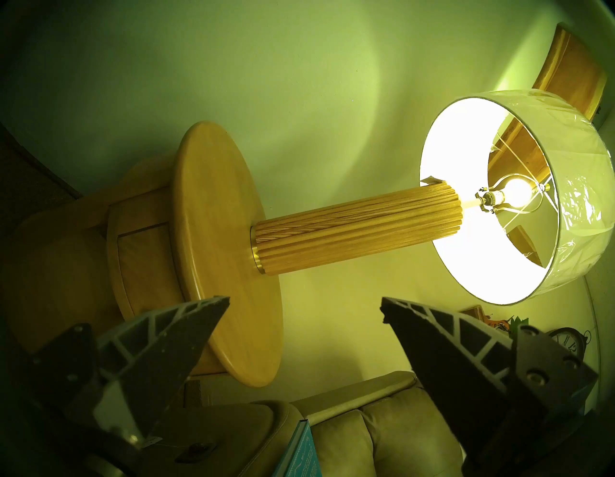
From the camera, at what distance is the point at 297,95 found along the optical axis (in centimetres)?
55.4

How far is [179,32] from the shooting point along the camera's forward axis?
0.359 metres

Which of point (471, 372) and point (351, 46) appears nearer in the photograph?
point (471, 372)

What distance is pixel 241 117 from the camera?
1.900 ft

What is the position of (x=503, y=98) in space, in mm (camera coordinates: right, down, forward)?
(344, -242, 332)

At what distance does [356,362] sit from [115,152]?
126.7cm

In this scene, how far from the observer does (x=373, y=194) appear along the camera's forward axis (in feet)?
3.503

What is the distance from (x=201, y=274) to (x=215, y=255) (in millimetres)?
48

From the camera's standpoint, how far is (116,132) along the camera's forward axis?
520 mm

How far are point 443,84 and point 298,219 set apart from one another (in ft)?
1.851

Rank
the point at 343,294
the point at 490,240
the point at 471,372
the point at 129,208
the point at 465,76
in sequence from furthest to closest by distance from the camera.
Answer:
the point at 343,294
the point at 490,240
the point at 465,76
the point at 129,208
the point at 471,372

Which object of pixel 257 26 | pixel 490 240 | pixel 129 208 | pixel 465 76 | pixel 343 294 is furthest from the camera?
pixel 343 294

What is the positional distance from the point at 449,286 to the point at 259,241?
117.3cm

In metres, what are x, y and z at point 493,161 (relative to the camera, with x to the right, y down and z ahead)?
(0.848, -0.342, 0.941)

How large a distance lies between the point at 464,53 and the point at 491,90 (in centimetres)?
20.7

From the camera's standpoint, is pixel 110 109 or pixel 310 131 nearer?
pixel 110 109

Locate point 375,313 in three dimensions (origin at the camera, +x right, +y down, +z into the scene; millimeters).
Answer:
(364, 394, 1190)

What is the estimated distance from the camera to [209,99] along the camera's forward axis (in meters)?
0.513

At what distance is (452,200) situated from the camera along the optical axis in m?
0.439

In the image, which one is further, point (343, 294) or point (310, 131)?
point (343, 294)

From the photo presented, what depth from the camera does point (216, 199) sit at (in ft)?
1.086

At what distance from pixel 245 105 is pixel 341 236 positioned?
404 mm

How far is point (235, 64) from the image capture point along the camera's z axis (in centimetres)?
45.2
